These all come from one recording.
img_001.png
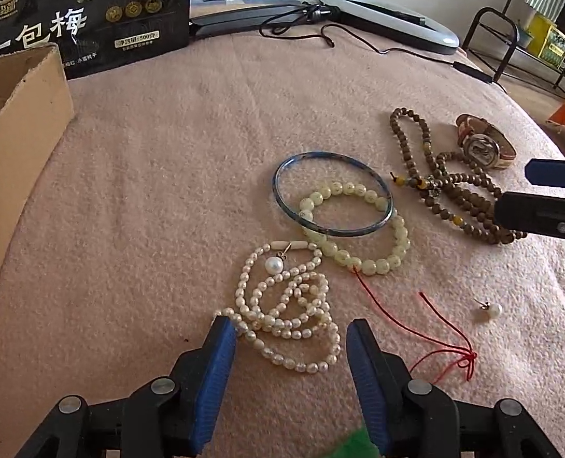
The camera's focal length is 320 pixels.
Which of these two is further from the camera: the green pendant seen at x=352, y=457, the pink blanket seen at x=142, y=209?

The pink blanket lies farther out.

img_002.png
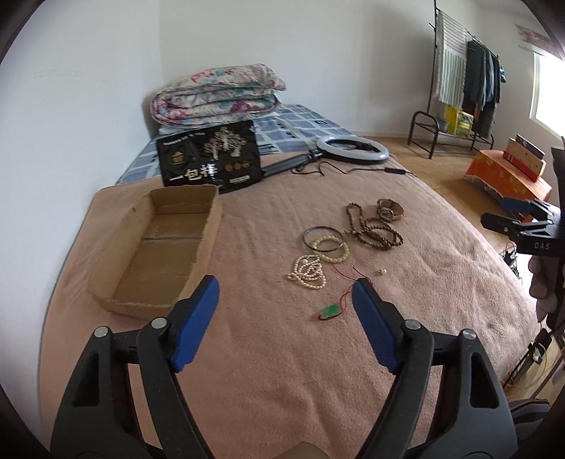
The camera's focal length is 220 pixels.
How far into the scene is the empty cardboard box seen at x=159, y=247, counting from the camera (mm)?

Looks like 345 mm.

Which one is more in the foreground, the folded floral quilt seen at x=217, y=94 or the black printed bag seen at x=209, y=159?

The black printed bag is closer to the camera.

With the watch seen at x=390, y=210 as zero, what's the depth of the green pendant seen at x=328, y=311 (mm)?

About -131 mm.

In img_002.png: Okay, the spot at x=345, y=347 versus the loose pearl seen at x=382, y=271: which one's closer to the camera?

That would be the spot at x=345, y=347.

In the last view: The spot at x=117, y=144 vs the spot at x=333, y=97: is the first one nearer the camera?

yep

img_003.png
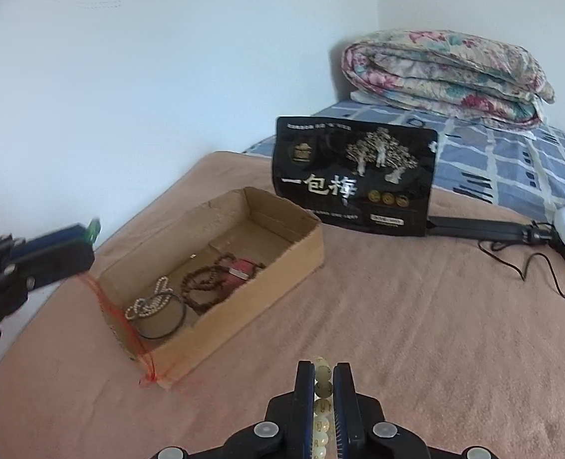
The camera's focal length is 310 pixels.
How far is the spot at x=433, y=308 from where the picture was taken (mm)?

Estimated at 301 mm.

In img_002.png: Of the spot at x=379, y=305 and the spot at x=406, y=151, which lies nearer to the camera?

Pretty sure it's the spot at x=379, y=305.

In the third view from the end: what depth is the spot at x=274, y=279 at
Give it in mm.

Maybe 143 mm.

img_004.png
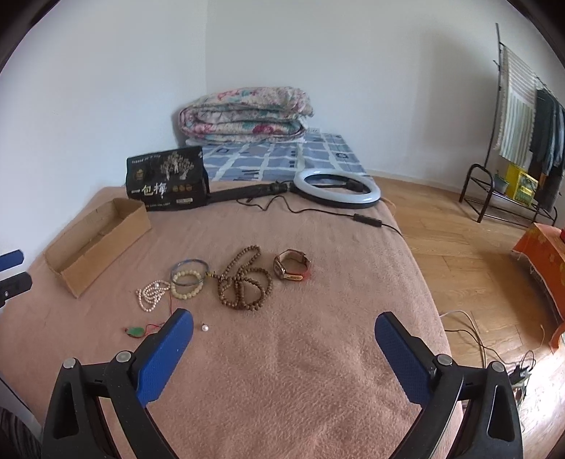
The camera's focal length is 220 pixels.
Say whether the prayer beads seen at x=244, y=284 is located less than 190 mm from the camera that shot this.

nope

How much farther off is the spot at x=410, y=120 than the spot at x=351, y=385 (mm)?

1158 mm.

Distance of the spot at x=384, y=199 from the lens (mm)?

The depth is 598 mm.

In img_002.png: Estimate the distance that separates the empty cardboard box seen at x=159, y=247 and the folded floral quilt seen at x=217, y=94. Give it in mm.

Around 957 mm.

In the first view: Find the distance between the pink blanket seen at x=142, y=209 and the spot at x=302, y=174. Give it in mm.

About 93 mm apart.

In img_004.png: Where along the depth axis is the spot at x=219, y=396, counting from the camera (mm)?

I'd estimate 188 mm.

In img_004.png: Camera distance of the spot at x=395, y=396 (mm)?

I'd say 179 mm.

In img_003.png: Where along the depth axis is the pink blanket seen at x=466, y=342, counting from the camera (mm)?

I'd say 259 mm.

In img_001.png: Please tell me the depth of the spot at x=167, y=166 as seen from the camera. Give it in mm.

Around 177 mm.

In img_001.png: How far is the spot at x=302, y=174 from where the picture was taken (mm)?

It's roughly 187 mm from the lens.

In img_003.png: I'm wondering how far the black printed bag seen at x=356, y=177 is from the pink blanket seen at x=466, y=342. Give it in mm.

My estimate is 260 mm.

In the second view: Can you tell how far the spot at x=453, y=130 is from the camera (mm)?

The depth is 1490 mm.

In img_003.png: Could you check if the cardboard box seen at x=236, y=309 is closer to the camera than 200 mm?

nope

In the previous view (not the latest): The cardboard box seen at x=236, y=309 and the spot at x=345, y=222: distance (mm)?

approx 223 mm

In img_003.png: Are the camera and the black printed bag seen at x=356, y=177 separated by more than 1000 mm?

nope

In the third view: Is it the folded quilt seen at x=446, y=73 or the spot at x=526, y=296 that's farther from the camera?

The folded quilt seen at x=446, y=73 lies farther out.

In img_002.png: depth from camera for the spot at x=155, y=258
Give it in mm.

About 325 mm.

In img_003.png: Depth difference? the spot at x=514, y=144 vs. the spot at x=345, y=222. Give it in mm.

Just about 272 mm.

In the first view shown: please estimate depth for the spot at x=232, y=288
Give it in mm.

The depth is 139 mm.

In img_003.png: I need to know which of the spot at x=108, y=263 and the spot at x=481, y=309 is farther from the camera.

The spot at x=108, y=263 sits farther back.

